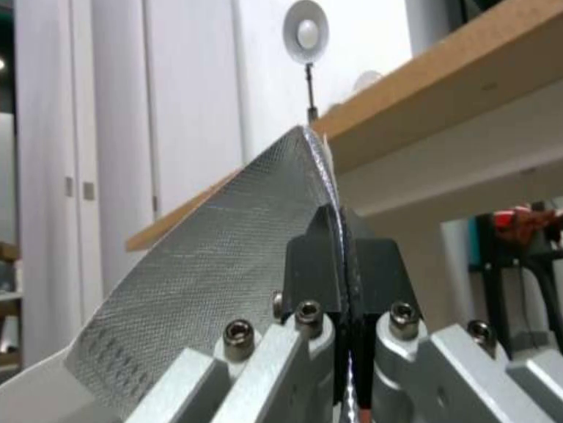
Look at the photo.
more distant: the point at (511,333) or the point at (129,150): The point at (129,150)
further back: the point at (76,255) or the point at (369,338): The point at (76,255)
spatial distance the point at (76,255) to the point at (511,333): 1320 mm
the point at (59,121) distance from lens: 1164 mm
the point at (49,341) z-depth: 1177 mm
the point at (432,238) distance from lens: 1014 mm
